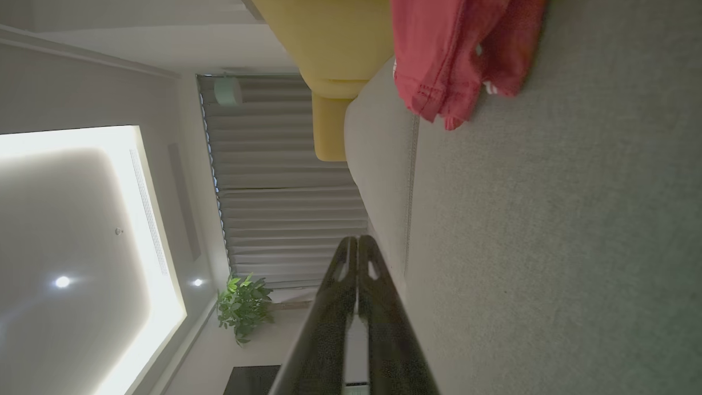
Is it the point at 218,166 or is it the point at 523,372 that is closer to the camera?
the point at 523,372

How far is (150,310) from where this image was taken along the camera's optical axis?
255.7 centimetres

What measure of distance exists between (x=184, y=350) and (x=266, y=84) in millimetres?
3209

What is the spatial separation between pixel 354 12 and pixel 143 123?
3.02 m

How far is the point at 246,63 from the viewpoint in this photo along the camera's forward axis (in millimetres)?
2766

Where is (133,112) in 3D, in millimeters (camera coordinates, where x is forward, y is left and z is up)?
(2641, 1998, 777)

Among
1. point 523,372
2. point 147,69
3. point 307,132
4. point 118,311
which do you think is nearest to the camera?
point 523,372

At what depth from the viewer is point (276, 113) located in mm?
3591

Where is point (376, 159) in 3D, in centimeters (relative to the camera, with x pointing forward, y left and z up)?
(79.2, -7.1, 10.3)

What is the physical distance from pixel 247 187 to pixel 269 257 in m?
1.07

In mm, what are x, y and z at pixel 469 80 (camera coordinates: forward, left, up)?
(159, -65, 64)

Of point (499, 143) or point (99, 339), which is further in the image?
point (99, 339)

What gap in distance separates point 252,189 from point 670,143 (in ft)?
13.07

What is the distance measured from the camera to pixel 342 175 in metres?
3.81

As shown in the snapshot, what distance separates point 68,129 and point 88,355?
158.2cm

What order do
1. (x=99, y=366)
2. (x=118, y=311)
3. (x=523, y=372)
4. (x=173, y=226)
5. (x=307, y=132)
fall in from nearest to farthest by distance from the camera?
(x=523, y=372)
(x=99, y=366)
(x=118, y=311)
(x=173, y=226)
(x=307, y=132)

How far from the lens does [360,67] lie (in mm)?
1136

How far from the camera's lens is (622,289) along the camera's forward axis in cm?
10.6

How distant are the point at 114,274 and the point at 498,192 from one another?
2.89 meters

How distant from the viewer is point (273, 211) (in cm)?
390.7

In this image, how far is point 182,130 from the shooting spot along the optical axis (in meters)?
3.44

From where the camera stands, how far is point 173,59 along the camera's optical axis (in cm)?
251.9
